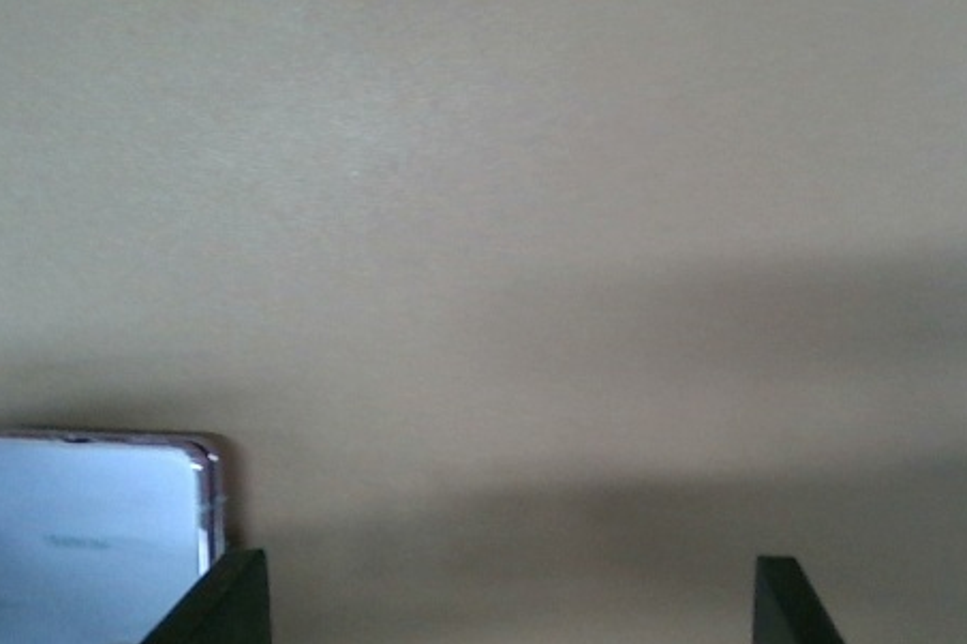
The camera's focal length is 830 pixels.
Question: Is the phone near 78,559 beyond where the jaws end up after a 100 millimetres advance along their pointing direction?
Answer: No

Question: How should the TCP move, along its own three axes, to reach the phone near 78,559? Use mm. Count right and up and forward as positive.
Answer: (-134, -32, 74)

